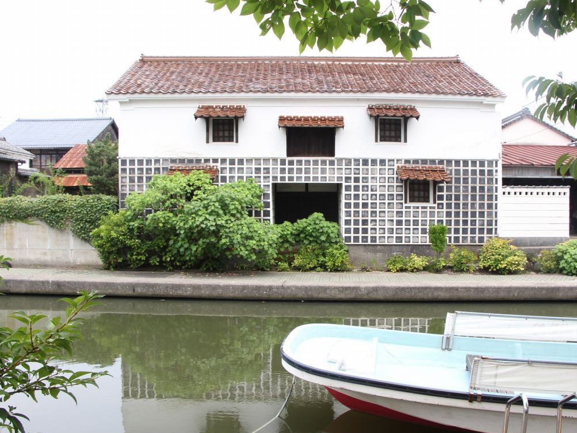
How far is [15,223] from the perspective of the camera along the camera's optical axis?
1466 centimetres

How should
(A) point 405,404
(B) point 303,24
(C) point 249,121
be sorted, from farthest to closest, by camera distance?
1. (C) point 249,121
2. (A) point 405,404
3. (B) point 303,24

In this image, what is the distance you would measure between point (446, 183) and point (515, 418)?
10.4m

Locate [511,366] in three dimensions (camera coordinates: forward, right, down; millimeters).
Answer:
(4935, 2178, 1467)

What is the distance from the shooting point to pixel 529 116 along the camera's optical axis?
74.3ft

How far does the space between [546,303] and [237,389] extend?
8.22m

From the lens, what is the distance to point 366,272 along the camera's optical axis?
45.1 feet

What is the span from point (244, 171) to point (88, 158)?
341 inches

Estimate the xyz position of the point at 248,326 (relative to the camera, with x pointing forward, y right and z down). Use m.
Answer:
(9.80, -0.75, 2.08)

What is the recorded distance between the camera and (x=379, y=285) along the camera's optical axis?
37.9ft

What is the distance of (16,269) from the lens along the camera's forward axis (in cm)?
1395

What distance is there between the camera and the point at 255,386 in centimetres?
673

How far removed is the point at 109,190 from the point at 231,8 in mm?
18792

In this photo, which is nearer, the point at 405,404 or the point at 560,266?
the point at 405,404

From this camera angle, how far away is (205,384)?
6.79 m

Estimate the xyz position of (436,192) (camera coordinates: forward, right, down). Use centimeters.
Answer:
(1469, 431, -70)

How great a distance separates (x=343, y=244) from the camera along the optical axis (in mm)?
14418

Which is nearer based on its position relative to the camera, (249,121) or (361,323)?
(361,323)

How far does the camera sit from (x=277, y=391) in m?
6.49

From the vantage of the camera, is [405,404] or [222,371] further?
[222,371]

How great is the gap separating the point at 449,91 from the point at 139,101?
348 inches

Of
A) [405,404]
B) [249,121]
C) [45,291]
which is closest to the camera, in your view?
[405,404]

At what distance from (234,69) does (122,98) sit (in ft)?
12.3
